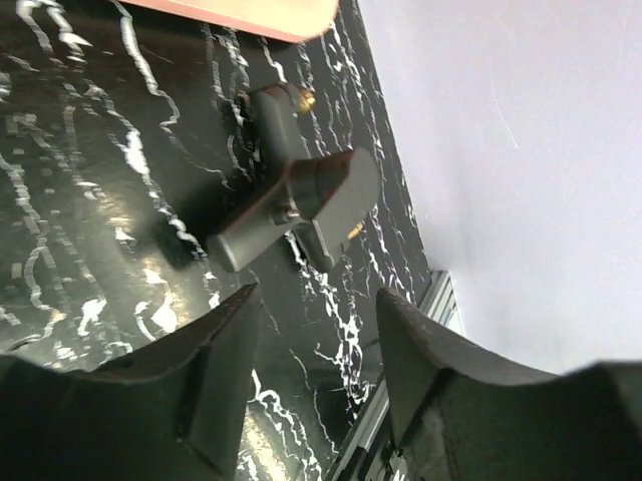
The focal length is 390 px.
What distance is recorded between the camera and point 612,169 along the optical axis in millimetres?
526

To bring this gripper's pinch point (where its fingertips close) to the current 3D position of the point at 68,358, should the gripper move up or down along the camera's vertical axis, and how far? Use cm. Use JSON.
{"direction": "down", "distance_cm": 4.4}

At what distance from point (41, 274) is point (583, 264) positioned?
0.696m

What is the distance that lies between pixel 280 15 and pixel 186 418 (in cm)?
34.4

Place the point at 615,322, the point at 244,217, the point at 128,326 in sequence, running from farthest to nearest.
the point at 615,322, the point at 244,217, the point at 128,326

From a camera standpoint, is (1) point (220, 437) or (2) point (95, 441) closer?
(2) point (95, 441)

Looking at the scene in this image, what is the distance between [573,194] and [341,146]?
0.365 m

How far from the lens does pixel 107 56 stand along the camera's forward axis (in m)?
0.238

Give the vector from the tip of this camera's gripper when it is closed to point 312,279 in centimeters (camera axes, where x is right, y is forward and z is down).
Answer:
(-0.8, 24.8, 1.6)

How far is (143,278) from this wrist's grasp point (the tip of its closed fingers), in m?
0.152

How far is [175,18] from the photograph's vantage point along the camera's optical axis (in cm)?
27.7

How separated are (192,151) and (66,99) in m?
0.084

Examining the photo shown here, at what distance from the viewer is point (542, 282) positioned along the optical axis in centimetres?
66.2

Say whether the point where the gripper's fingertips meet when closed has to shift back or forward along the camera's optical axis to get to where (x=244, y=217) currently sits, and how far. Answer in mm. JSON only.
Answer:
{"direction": "forward", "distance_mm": 124}

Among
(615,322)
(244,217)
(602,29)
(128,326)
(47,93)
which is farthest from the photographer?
(615,322)

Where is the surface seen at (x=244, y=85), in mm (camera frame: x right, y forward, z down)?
(-66, 330, -135)

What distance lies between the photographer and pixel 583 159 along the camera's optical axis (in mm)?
536

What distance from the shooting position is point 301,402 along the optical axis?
37.4 cm

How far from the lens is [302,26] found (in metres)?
0.353

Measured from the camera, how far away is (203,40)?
29.7 cm

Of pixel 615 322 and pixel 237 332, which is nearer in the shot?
pixel 237 332

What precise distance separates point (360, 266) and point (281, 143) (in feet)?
0.688

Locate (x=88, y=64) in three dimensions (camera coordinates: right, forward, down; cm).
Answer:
(-13.8, 22.8, -10.6)

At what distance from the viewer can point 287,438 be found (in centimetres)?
35.6

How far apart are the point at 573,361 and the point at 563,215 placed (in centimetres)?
30.7

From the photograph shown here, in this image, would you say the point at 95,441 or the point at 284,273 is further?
the point at 284,273

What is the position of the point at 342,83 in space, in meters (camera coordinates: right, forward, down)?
(0.024, 0.461, -0.190)
